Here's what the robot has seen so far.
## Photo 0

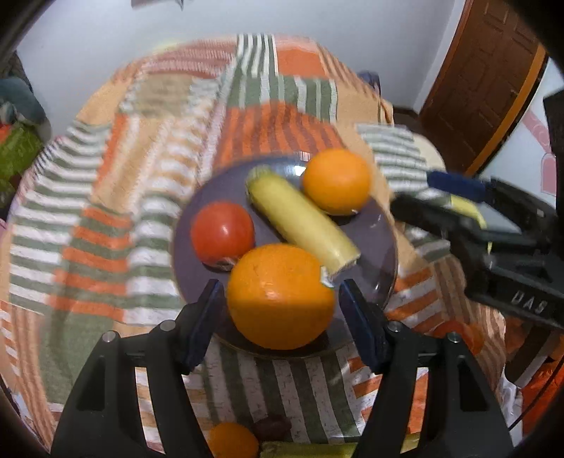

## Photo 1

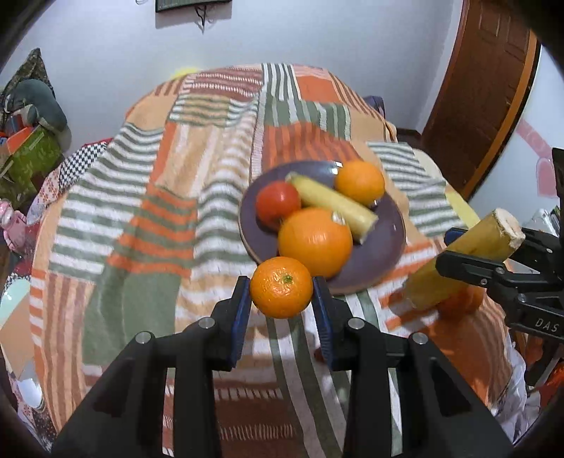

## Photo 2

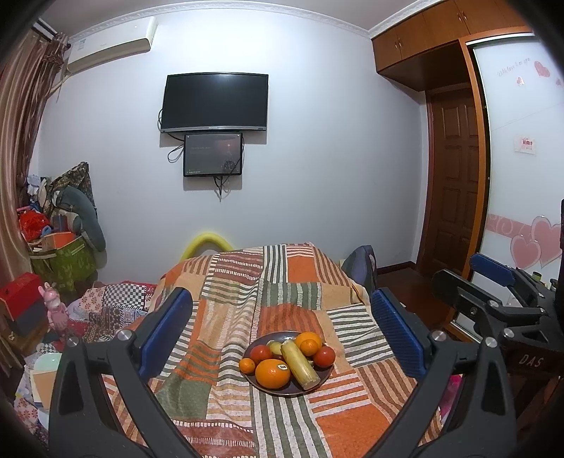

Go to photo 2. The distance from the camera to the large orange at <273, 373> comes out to 32.9 cm.
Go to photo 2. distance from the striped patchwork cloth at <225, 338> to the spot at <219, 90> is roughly 141.7 cm
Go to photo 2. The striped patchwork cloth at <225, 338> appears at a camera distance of 47.9 cm.
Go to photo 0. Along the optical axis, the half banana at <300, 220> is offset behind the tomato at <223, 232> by 2.4 cm.
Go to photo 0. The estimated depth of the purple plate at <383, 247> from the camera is 17.8 cm.
